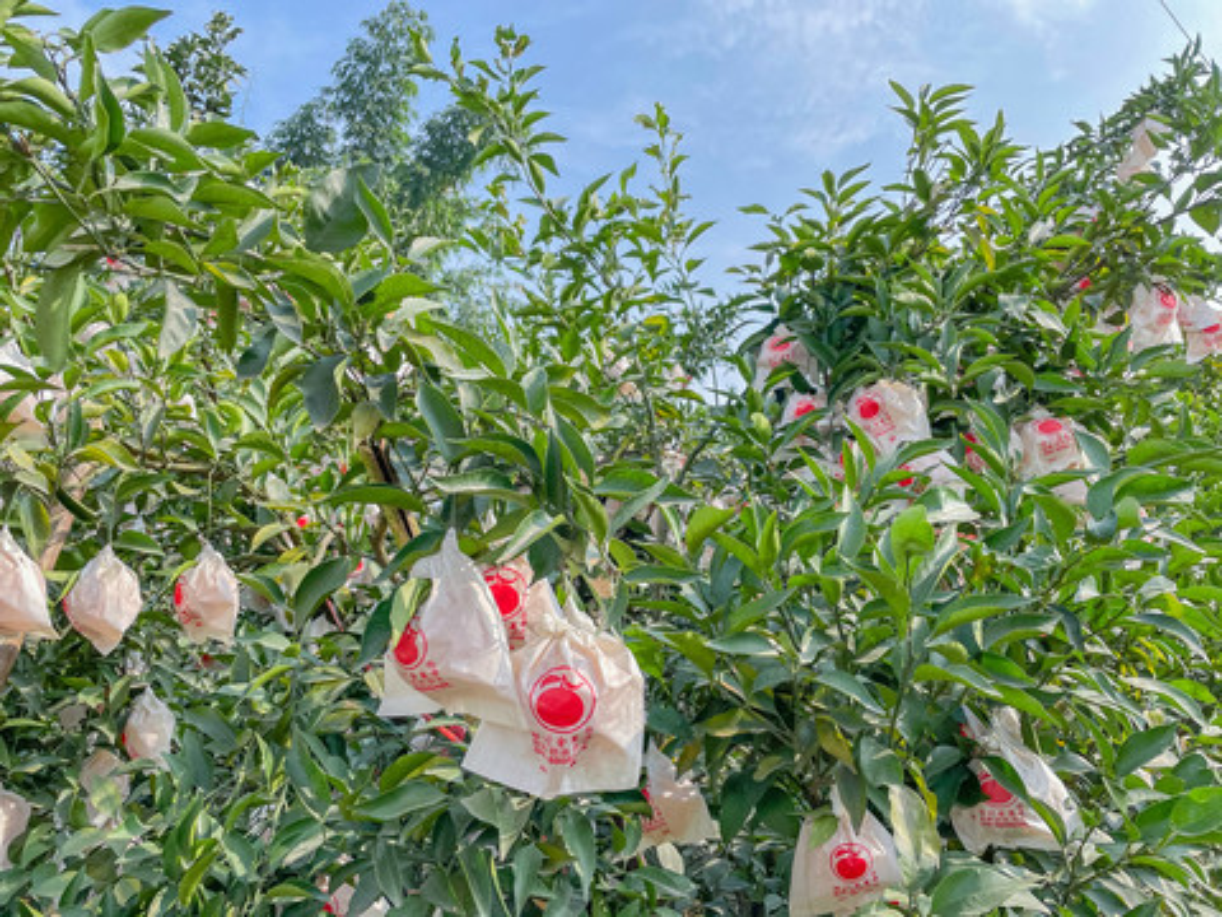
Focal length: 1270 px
camera distance: the plastic bag wrapping fruit at <568, 711> less than the point at <958, 780>? Format: JSON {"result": true}
Range to the point at <103, 133> (millimetres)? Format: JSON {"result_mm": 954}
Report the depth difference of the point at <1062, 582> with respect to the red label on white bag at <563, 714>. [millimetres] Format: JSON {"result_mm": 182}
Work out how far the point at <558, 683> is from the camera's viewpoint. [millimetres] Format: JSON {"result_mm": 1016}
